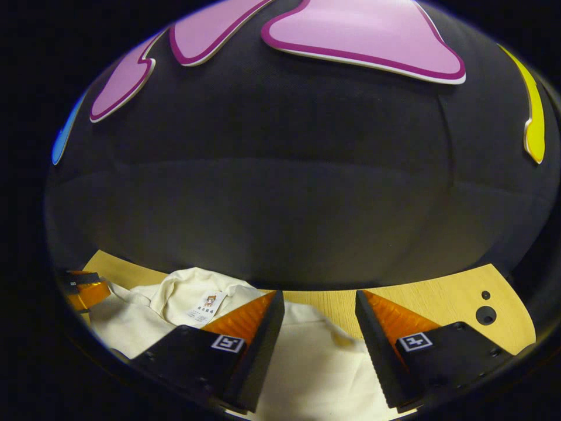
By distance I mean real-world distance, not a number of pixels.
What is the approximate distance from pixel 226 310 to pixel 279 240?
15.6 centimetres

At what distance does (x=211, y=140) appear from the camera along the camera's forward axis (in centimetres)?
12.6

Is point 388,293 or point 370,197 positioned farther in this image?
point 388,293

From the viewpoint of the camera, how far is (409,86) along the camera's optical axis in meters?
0.078

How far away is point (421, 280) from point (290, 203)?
0.292 m

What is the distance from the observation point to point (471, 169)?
10.6cm

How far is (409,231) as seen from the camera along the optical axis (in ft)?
0.544

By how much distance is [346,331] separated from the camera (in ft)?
0.629

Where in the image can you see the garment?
[135, 322]

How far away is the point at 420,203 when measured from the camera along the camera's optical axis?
0.463 feet

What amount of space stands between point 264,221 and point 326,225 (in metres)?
0.059

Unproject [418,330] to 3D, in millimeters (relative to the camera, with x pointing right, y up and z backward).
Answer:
(68, -74, -58)

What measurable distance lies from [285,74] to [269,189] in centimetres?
10.0

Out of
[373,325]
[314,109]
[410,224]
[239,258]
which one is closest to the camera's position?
[373,325]

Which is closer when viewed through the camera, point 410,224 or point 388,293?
point 410,224

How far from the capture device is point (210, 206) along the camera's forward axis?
171 mm

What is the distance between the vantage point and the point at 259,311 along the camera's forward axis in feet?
0.348

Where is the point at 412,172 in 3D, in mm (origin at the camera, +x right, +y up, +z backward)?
(106, 37, -123)
